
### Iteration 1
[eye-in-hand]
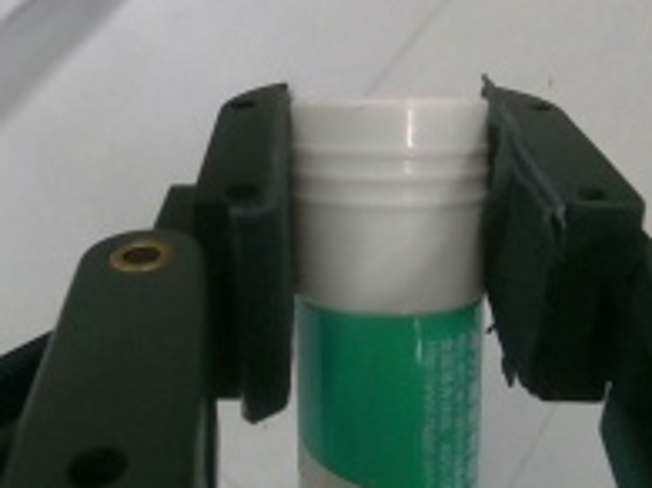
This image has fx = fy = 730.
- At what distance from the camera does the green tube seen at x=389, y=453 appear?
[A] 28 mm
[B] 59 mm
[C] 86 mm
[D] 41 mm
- C
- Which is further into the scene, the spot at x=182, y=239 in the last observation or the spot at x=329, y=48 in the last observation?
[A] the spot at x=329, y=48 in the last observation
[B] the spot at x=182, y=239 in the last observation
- A
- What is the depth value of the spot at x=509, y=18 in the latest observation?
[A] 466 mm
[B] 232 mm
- B

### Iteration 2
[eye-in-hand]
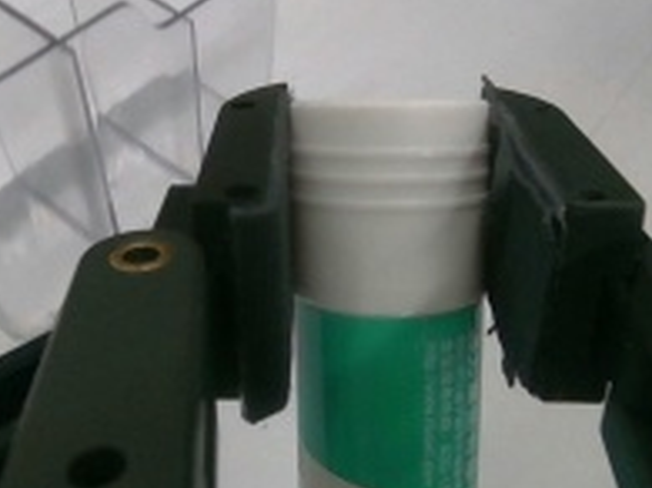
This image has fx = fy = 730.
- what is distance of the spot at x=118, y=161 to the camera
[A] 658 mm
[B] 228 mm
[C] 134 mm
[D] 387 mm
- B
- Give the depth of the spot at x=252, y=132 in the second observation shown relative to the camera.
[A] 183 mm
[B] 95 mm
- B
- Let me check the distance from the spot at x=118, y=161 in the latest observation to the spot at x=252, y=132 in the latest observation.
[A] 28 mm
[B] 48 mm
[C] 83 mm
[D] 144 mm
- D
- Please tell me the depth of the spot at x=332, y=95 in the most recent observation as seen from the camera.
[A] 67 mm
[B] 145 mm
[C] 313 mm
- C
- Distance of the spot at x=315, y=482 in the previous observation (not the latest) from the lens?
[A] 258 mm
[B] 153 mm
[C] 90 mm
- C
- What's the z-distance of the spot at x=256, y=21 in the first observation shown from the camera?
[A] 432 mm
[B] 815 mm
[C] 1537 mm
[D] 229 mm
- D
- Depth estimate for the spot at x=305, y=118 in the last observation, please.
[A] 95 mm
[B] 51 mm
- A
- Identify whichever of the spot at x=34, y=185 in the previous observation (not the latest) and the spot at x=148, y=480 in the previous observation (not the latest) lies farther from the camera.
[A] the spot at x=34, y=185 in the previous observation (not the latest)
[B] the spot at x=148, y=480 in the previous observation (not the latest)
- A
